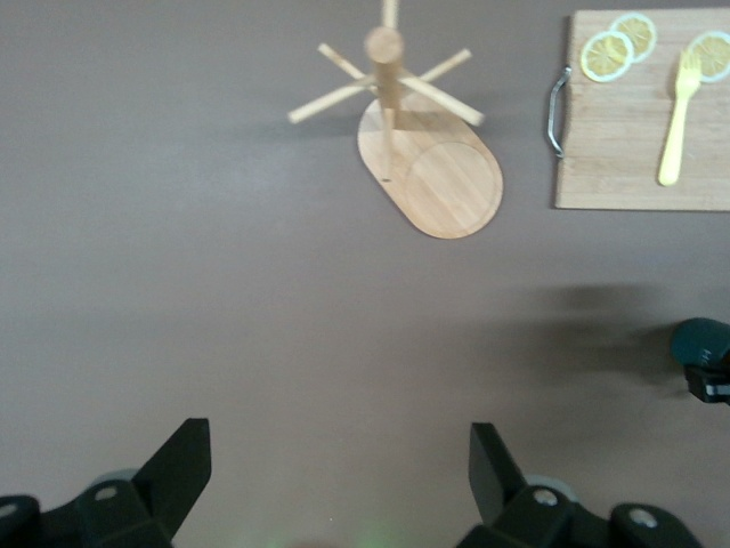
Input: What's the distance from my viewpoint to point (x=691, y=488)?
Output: 25.3 inches
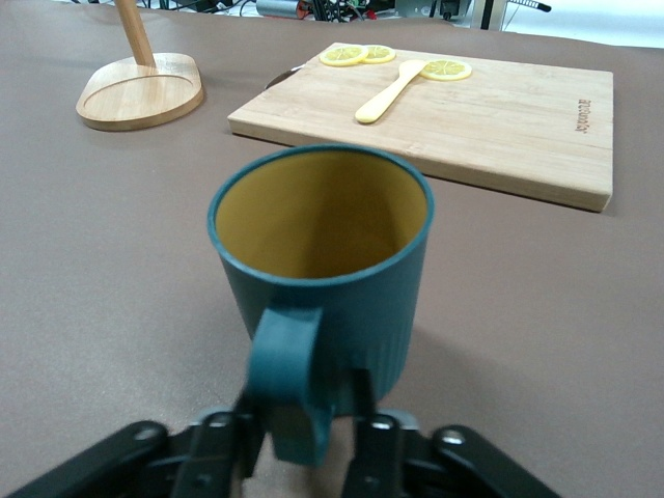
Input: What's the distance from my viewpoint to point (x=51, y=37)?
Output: 27.2 inches
